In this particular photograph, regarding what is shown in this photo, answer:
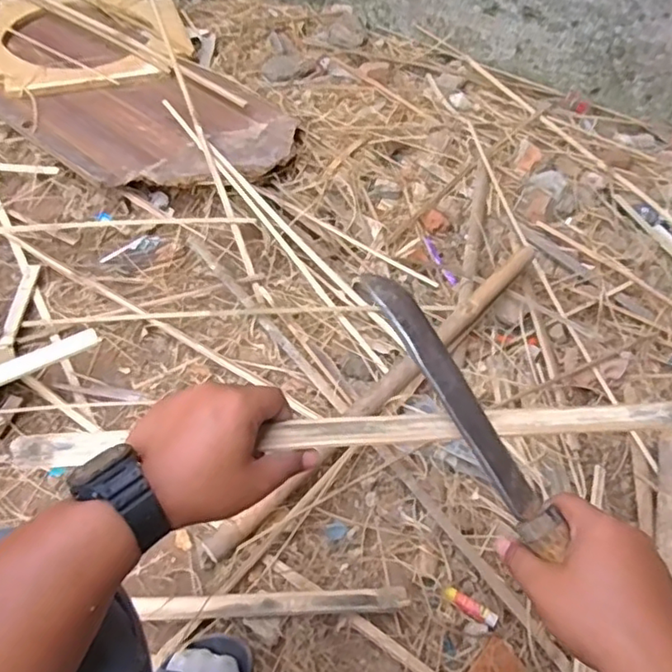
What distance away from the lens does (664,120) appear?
1.440m

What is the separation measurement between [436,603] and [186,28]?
139.6cm

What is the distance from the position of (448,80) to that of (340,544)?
1.174 m

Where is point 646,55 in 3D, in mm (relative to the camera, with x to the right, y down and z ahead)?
(716, -645, 1367)

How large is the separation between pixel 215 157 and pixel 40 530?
0.967 metres

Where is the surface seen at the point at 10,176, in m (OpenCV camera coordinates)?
(-0.659, -0.323, 1.202)

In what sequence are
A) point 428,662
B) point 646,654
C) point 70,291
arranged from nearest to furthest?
point 646,654, point 428,662, point 70,291

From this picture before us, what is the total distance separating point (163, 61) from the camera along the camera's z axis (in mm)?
1360

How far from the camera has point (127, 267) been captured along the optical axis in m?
1.107

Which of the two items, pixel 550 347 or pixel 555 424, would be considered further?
pixel 550 347

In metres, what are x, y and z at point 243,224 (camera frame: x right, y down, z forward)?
(-0.177, -0.213, 1.129)

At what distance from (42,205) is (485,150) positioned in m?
0.937

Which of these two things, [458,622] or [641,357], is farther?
[641,357]

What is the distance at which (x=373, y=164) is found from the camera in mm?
1276

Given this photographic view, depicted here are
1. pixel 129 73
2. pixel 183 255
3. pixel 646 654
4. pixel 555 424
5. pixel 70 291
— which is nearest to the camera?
pixel 646 654

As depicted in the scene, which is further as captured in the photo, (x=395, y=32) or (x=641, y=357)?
(x=395, y=32)

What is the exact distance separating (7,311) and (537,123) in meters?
1.199

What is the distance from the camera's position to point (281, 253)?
1127 mm

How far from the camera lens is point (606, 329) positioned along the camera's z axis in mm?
1108

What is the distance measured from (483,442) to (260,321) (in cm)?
64.9

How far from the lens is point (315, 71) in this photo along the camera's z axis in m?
1.470

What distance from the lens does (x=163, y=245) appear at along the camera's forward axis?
116.6 centimetres

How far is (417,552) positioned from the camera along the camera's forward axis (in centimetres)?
83.3
